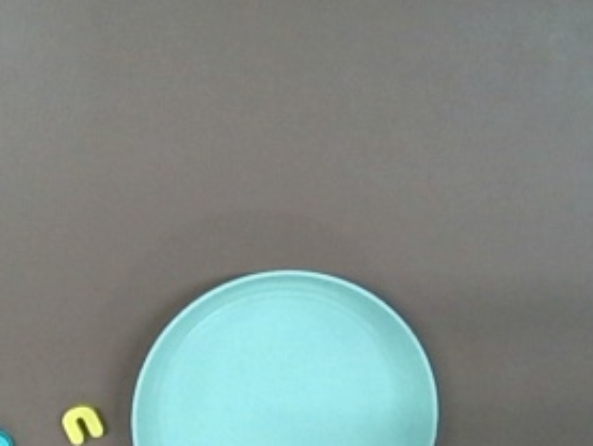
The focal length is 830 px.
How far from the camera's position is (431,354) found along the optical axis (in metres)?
0.557

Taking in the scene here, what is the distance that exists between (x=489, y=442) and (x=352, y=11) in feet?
0.972

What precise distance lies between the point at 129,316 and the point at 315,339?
0.123 m

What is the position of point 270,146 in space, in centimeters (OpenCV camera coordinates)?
(-1.7, -4.6, 53.1)

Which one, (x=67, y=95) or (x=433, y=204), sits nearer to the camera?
(x=67, y=95)

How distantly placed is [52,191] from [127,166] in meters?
0.050

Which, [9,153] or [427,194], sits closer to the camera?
[9,153]

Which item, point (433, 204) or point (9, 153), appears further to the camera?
point (433, 204)

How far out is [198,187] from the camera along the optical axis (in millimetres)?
527

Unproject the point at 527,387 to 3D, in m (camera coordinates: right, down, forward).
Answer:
(0.155, 0.111, 0.567)

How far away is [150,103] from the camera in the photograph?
0.519 metres

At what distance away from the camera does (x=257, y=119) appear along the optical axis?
1.733ft

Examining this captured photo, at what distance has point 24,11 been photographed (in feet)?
1.655

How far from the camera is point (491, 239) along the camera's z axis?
0.554 metres

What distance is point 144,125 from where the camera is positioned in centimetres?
51.9

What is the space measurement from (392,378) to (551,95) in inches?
7.99

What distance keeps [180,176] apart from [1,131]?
0.115 metres

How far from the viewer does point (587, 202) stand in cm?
55.9

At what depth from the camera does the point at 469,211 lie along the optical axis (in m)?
0.551

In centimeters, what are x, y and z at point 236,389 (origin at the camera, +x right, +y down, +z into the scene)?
(-4.0, 11.0, 54.0)

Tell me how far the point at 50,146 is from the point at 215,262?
126mm
